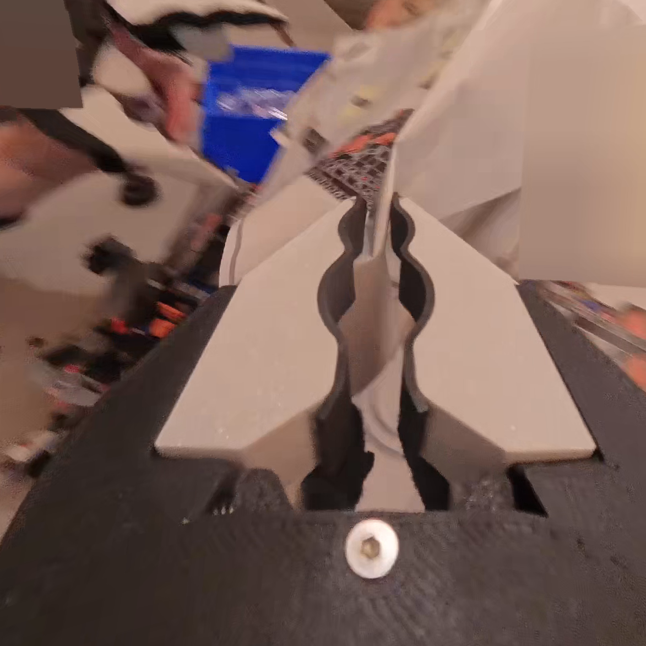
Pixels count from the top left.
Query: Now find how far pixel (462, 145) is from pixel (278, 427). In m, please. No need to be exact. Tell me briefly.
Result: roughly 0.14 meters
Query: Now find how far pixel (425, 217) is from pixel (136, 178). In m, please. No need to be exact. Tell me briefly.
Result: roughly 0.52 meters
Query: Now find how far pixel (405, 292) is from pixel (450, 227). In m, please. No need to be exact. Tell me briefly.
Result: roughly 0.12 meters
